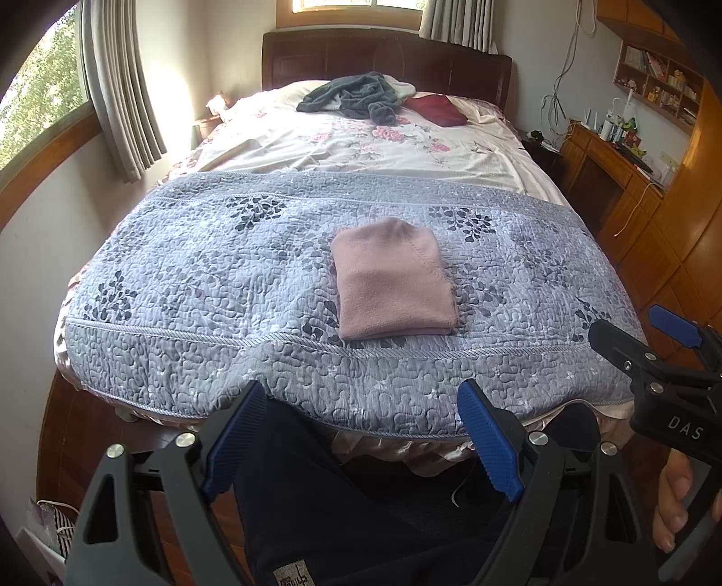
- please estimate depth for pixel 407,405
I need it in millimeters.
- Maybe 431mm.
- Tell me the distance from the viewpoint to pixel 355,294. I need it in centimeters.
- The depth is 50.5cm.
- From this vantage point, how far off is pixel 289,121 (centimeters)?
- 115.3cm or so.
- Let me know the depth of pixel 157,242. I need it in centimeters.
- I'd say 60.5cm.
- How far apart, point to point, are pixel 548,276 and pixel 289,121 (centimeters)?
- The distance is about 134.3cm.
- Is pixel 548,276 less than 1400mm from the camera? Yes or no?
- yes
